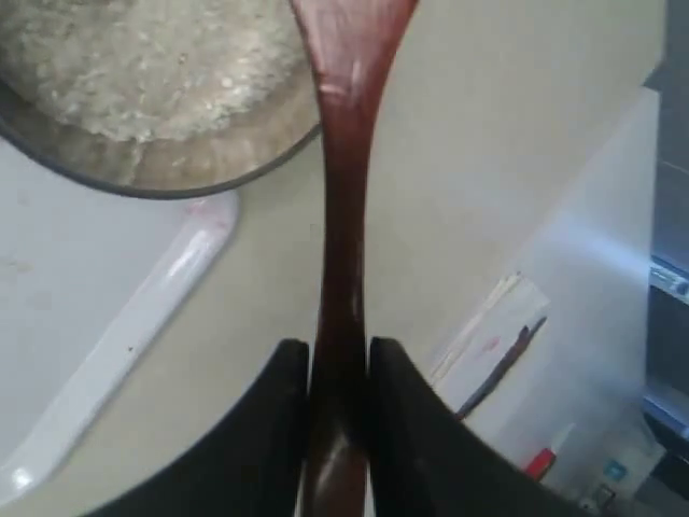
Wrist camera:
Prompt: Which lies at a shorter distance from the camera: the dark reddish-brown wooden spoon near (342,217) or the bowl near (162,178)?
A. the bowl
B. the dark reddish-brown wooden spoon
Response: B

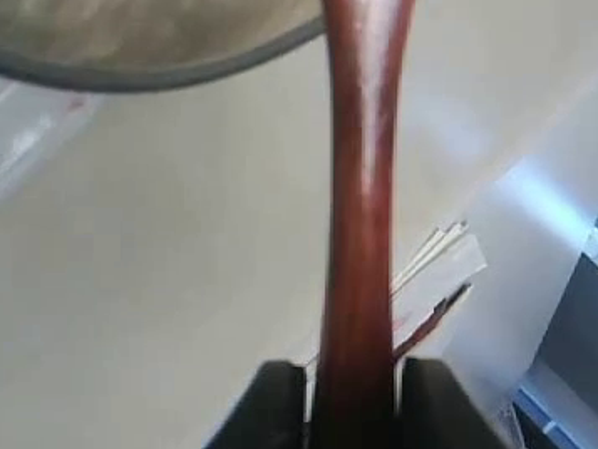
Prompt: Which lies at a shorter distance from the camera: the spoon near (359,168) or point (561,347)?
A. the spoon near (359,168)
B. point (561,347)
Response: A

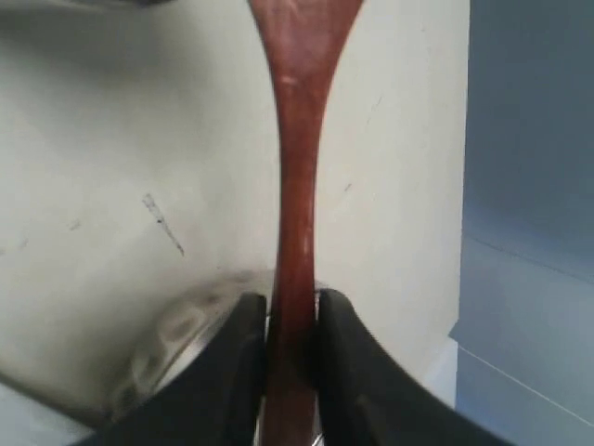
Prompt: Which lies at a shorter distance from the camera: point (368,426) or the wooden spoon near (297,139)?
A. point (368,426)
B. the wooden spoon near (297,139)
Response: A

